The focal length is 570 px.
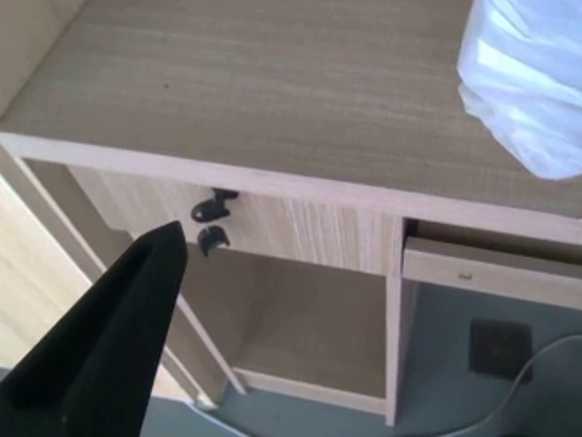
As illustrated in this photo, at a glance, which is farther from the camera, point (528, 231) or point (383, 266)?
point (383, 266)

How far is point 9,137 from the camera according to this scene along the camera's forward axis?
1.384 feet

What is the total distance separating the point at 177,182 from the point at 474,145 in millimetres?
216

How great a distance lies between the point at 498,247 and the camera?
16.84 inches

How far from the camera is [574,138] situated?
32.2 centimetres

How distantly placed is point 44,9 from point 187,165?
188 millimetres

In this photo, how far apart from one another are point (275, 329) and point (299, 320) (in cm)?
4.1

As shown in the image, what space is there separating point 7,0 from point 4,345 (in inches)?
23.66

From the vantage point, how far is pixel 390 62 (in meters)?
0.424

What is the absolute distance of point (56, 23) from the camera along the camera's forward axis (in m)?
0.478

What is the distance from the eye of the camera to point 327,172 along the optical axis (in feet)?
1.200

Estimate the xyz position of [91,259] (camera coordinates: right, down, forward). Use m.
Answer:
(-0.192, 0.041, 0.567)

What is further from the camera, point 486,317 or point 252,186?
point 486,317

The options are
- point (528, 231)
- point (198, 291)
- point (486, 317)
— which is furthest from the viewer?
point (486, 317)

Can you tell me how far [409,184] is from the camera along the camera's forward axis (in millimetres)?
354

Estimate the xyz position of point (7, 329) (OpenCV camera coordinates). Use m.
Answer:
(-0.381, 0.152, 0.793)

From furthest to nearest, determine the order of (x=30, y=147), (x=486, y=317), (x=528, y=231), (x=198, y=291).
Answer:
1. (x=486, y=317)
2. (x=198, y=291)
3. (x=30, y=147)
4. (x=528, y=231)

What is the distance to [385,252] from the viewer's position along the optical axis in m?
0.443

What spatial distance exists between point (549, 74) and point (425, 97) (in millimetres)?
102

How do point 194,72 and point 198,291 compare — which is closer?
point 194,72

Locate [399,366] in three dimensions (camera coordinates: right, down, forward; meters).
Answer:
(0.135, 0.185, 0.691)

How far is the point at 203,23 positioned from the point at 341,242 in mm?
206

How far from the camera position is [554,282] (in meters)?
0.414
